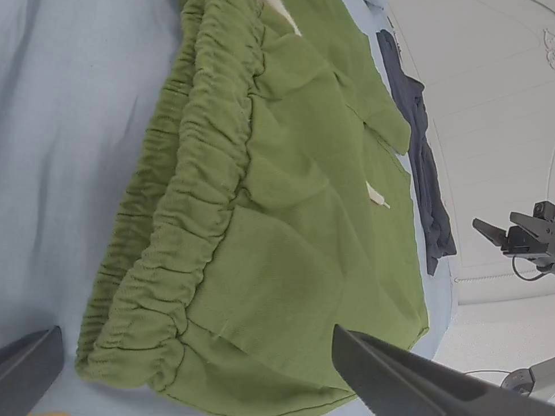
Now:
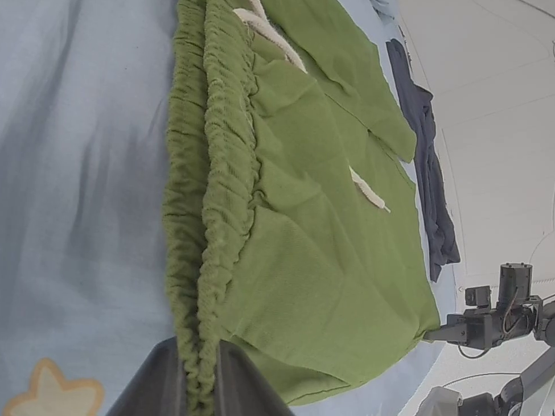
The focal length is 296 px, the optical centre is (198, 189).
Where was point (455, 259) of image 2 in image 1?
[451, 251]
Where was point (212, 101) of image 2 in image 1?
[193, 95]
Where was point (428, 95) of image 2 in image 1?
[419, 86]
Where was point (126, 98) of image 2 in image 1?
[95, 98]
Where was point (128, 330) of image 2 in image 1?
hidden
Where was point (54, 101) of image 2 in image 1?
[8, 105]
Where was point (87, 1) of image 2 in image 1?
out of view
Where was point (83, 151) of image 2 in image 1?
[44, 162]
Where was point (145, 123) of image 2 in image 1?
[117, 125]
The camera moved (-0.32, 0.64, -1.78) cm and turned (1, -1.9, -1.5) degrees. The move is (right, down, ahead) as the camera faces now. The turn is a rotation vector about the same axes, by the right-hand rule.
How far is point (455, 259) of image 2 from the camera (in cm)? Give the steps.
In image 1: (451, 251)
Lens distortion: too large to triangulate
Depth ~ 50.1 cm
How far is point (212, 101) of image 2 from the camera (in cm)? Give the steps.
In image 1: (193, 95)
Lens distortion: small
Without the rotation = (193, 95) rotated by (-1, 1.9, 1.5) degrees = (205, 101)
Parallax in x = 205 - 212 = -7 px, too small to triangulate
Depth ~ 10.8 cm
